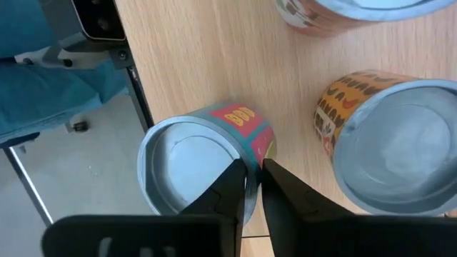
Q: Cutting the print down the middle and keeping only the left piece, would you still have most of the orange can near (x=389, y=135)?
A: No
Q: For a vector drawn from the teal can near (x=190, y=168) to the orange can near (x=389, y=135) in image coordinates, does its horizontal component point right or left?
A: Right
